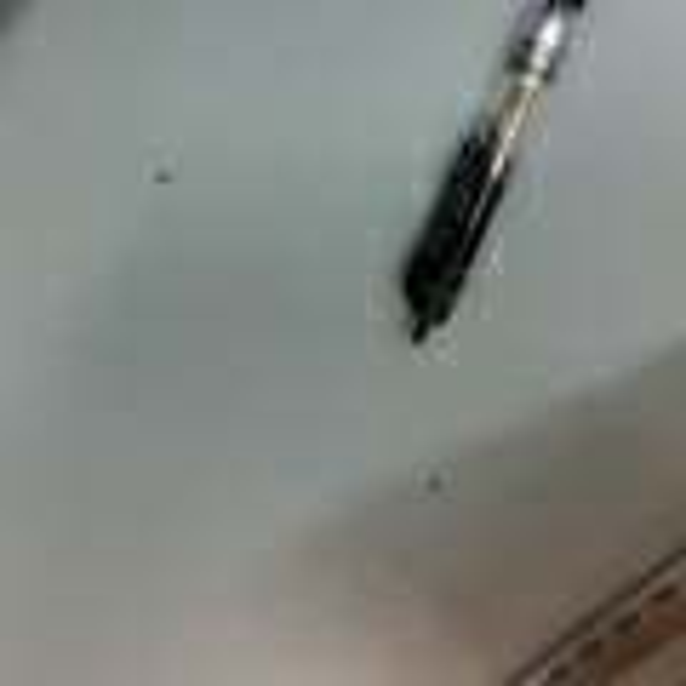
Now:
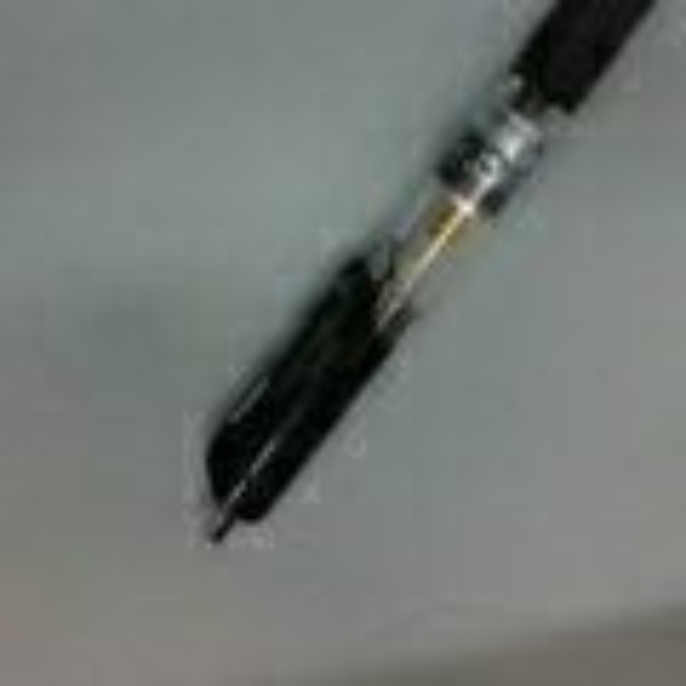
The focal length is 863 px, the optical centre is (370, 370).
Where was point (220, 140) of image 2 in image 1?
[371, 88]
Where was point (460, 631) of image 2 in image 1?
[588, 373]
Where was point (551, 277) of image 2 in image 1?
[593, 116]
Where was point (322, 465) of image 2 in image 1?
[475, 282]
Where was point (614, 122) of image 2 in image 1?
[608, 8]
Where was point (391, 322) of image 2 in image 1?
[504, 170]
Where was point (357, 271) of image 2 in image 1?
[471, 146]
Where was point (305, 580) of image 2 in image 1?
[480, 364]
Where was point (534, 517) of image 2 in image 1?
[619, 280]
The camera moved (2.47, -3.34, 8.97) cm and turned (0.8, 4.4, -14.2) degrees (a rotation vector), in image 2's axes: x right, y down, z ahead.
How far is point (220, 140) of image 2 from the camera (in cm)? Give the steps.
In image 1: (371, 88)
Lens distortion: small
Without the rotation = (371, 88) rotated by (-0.8, -4.4, 14.2) degrees = (373, 102)
Parallax in x = 373 − 220 = 153 px
Pixels from centre = 373 − 370 = 3 px
Depth = (focal length × move right − pixels from centre × move ahead) / parallax = (863 × 2.47 − 3 × 8.97) / 153 = (2131.61 − 26.91) / 153 = 2104.7 / 153 = 13.8 cm
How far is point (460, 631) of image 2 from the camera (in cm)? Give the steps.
In image 1: (588, 373)
Lens distortion: small
Without the rotation = (588, 373) rotated by (-0.8, -4.4, 14.2) degrees = (511, 429)
Parallax in y = 429 − 631 = -202 px
Pixels from centre = 429 − 370 = 59 px
Depth = (focal length × move down − pixels from centre × move ahead) / parallax = (863 × (-3.34) − 59 × 8.97) / (-202) = (-2882.42 − 529.23) / (-202) = -3411.65 / (-202) = 16.9 cm
